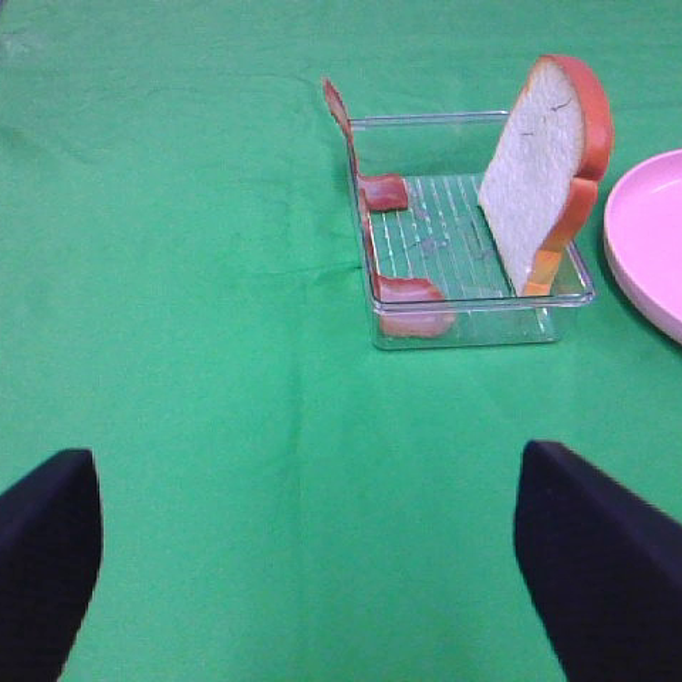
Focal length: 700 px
**Question:** side-to-side offset of the upright bread slice from fingertips
Use cm.
**Answer:** 15.0 centimetres to the right.

**Question:** How far forward, along the gripper's axis, is the upright bread slice from the tips of the jaws? Use cm.
**Answer:** Approx. 32.6 centimetres.

